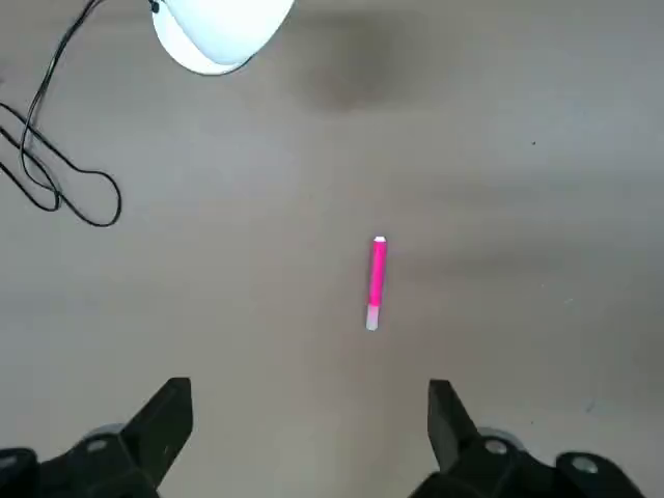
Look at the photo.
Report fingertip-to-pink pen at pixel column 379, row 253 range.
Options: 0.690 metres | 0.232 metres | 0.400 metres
0.400 metres

